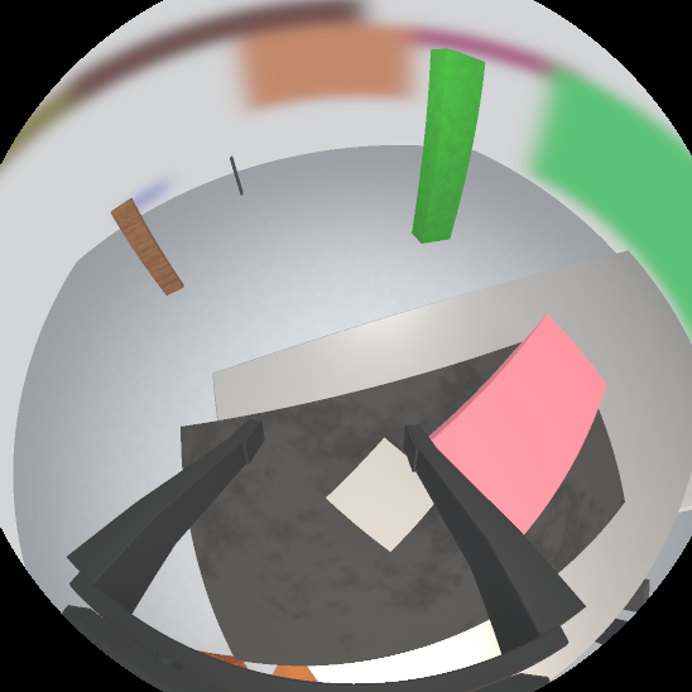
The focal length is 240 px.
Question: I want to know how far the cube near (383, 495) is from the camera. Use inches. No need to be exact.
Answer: 5 inches.

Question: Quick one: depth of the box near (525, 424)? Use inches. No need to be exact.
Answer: 5 inches.

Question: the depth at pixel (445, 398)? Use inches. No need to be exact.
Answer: 8 inches.

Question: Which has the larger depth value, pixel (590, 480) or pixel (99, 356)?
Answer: Pixel (99, 356).

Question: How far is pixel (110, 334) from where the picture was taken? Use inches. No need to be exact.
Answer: 55 inches.

